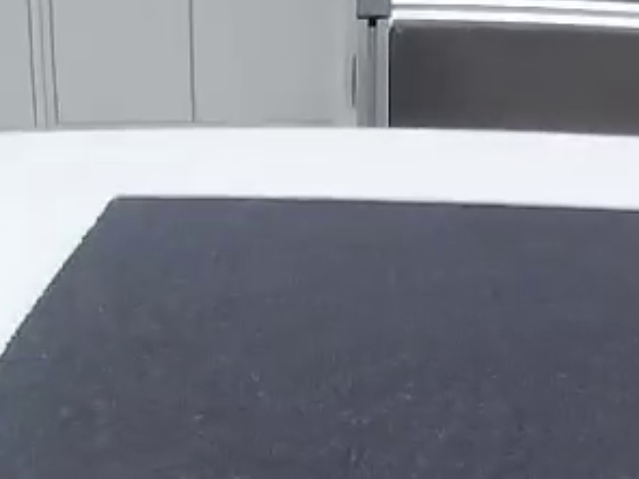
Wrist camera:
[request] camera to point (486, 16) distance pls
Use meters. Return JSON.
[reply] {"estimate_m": 1.399}
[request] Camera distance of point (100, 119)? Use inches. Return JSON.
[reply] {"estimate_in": 142.7}
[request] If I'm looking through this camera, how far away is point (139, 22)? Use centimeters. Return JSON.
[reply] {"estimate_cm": 349.4}
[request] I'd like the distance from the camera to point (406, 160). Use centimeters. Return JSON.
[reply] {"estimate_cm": 98.5}
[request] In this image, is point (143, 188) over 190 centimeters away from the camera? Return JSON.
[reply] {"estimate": false}
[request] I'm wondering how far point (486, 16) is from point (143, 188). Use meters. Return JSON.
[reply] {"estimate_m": 0.623}
